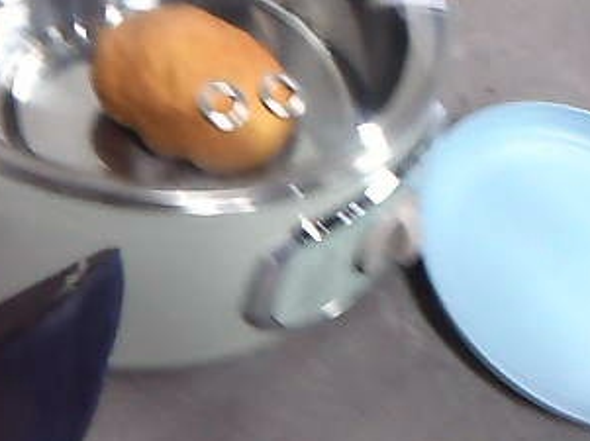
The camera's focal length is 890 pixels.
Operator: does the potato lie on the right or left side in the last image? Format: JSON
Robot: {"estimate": "left"}
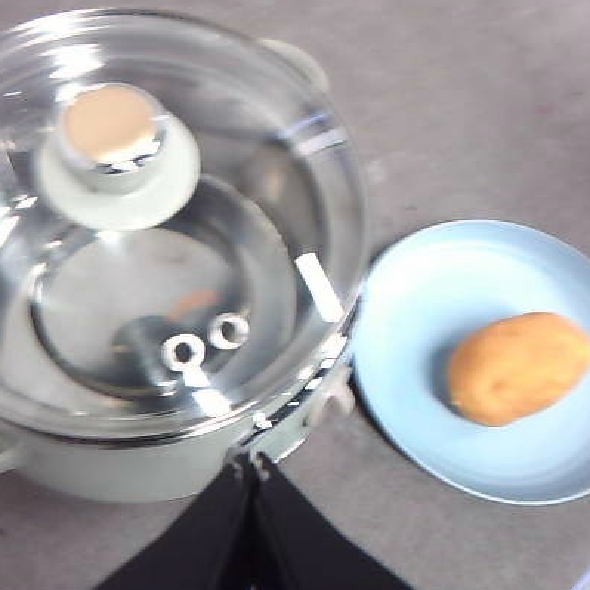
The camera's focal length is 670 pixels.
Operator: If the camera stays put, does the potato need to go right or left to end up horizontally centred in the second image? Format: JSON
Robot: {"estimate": "left"}
